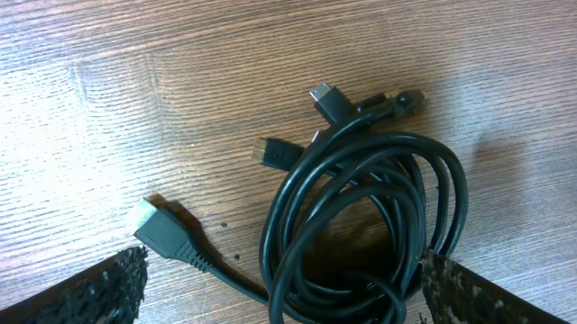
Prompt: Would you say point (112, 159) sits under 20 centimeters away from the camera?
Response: yep

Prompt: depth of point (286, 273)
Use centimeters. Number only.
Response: 12.6

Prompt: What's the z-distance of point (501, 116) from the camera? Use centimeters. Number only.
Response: 18.8

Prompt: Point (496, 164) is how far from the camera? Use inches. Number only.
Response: 7.5

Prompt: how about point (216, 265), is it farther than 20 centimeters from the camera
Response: nope

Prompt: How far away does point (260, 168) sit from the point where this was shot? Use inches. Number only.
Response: 6.5

